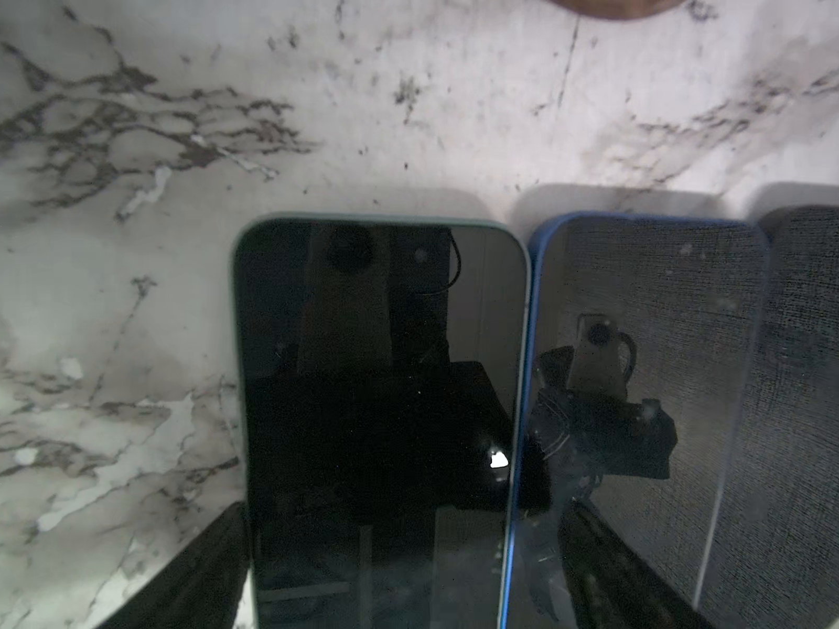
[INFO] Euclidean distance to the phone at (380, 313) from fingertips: 54 millimeters.
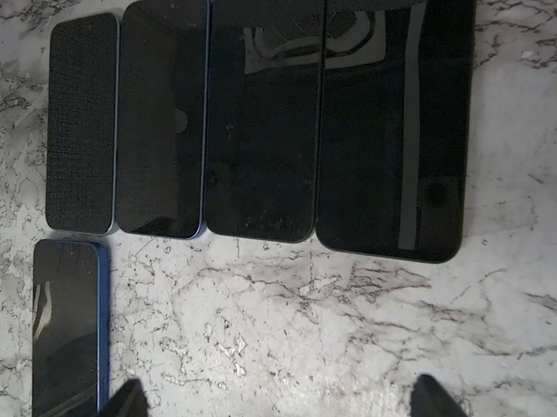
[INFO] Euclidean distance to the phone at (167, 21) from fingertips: 220 millimeters.
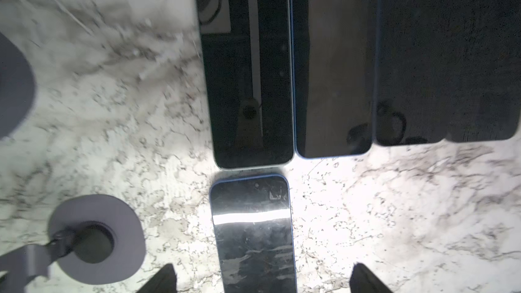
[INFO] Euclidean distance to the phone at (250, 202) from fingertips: 92 millimeters.
